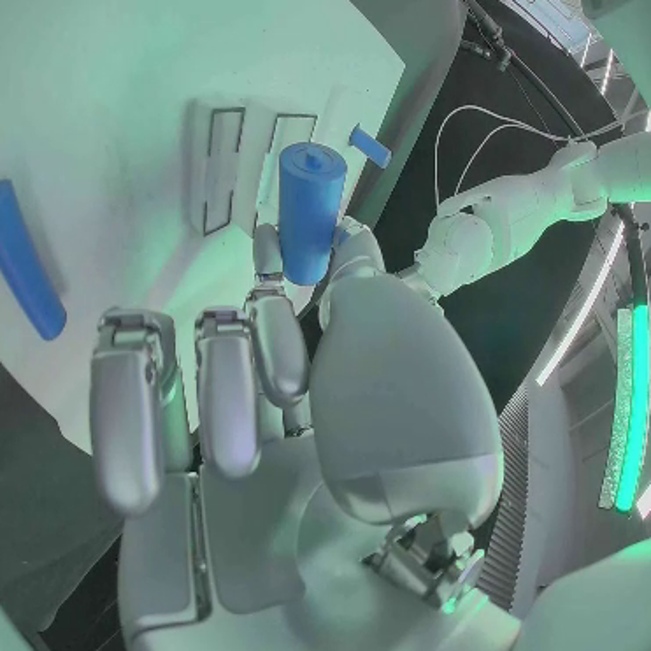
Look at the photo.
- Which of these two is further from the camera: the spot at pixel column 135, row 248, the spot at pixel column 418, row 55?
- The spot at pixel column 418, row 55 is more distant.
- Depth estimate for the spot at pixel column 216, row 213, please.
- Approximately 11.1 centimeters.
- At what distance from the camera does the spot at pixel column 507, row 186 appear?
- I'd say 25.6 centimeters.
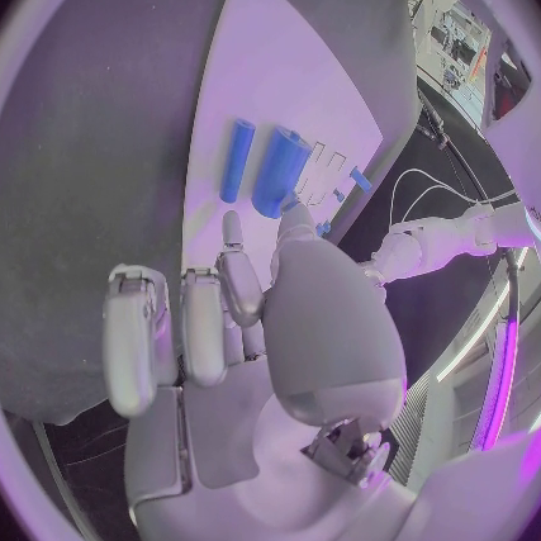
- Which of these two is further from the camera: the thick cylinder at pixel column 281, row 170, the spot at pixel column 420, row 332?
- The spot at pixel column 420, row 332 is more distant.
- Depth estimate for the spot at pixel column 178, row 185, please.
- Approximately 10.5 centimeters.
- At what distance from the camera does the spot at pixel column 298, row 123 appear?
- I'd say 12.7 centimeters.
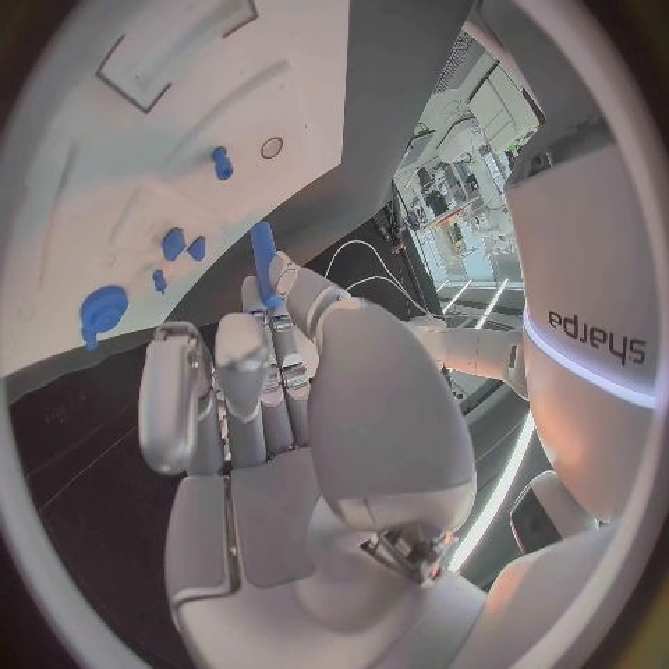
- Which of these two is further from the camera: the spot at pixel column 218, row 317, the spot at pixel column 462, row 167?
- The spot at pixel column 462, row 167 is more distant.
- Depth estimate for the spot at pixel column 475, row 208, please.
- Approximately 213.2 centimeters.
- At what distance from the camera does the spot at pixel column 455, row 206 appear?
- I'd say 233.5 centimeters.
